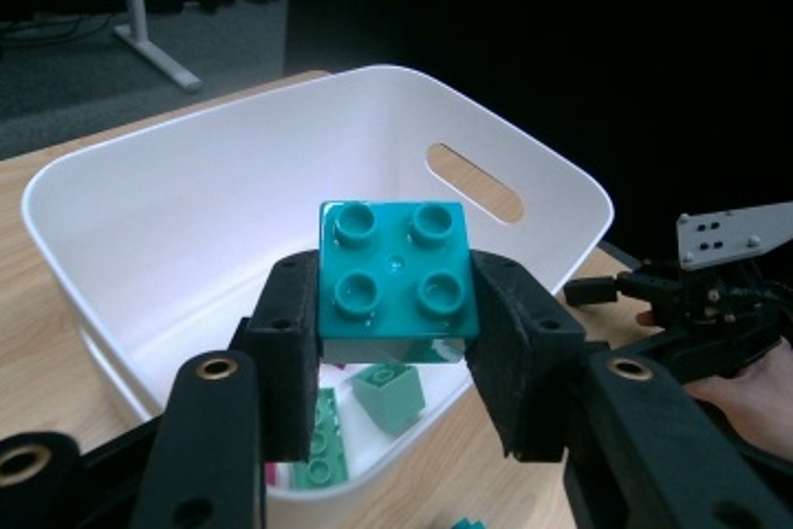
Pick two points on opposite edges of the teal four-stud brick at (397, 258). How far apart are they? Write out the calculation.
Actual size: about 3.6 cm
Edge pixels: (397, 201), (397, 362)
Apparent size = 362 - 201 = 161 px
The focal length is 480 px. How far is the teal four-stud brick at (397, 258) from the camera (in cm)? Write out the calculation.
Distance = focal length * actual size / apparent size = 480 * 3.6 / 161 = 10.7 cm
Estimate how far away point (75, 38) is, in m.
1.774
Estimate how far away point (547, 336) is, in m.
0.070
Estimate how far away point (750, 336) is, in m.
0.299
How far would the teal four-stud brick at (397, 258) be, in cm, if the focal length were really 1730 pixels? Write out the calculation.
Distance = focal length * actual size / apparent size = 1730 * 3.6 / 161 = 38.7 cm
